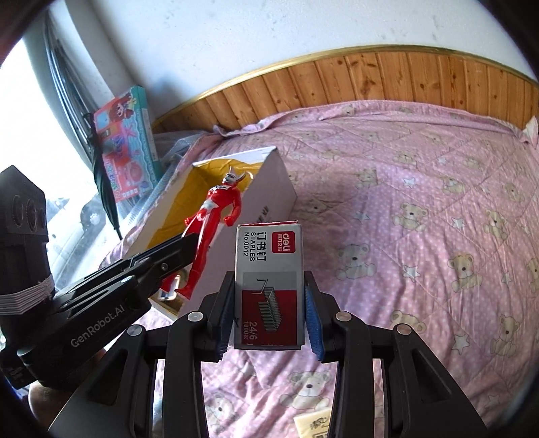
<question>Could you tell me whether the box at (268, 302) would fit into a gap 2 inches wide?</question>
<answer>Yes</answer>
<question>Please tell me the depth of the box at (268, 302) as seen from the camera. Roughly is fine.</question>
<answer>Around 4 inches</answer>
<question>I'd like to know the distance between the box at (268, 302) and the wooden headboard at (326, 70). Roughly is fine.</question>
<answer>Around 25 inches</answer>
